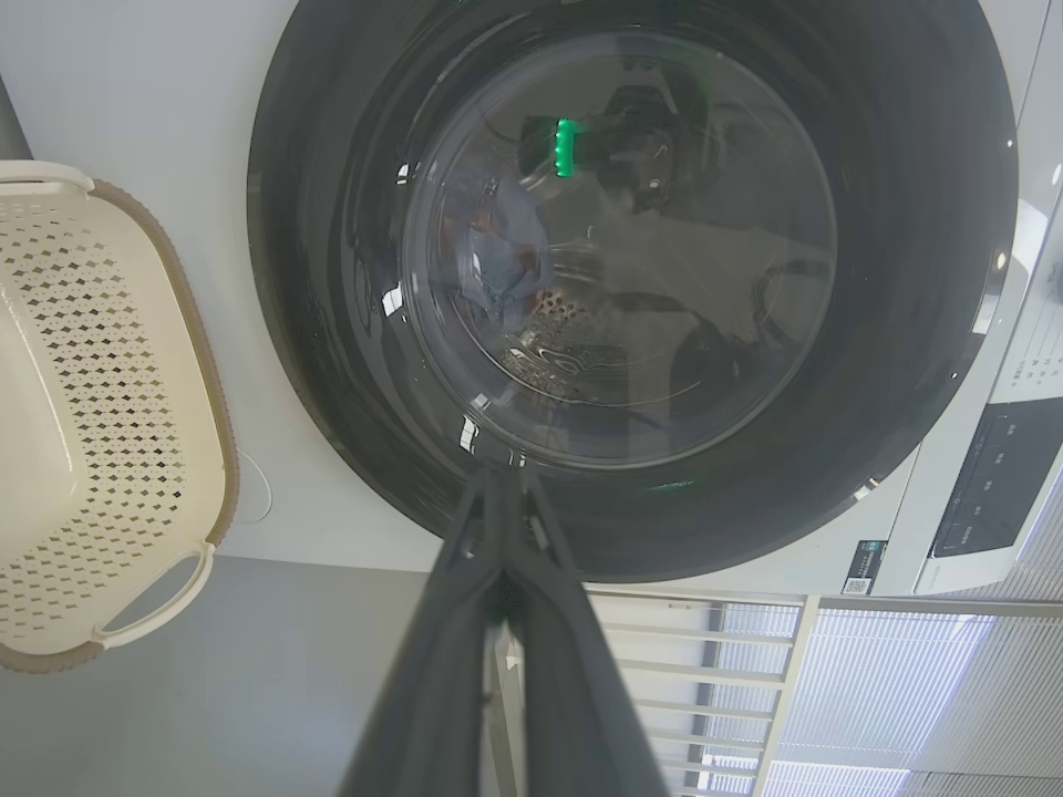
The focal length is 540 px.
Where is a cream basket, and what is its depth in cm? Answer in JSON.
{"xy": [23, 455], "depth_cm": 40.4}
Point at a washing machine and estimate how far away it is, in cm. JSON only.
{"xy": [708, 256], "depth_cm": 34.3}
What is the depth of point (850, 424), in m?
0.342
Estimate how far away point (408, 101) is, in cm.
31.3
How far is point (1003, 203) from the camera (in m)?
0.267
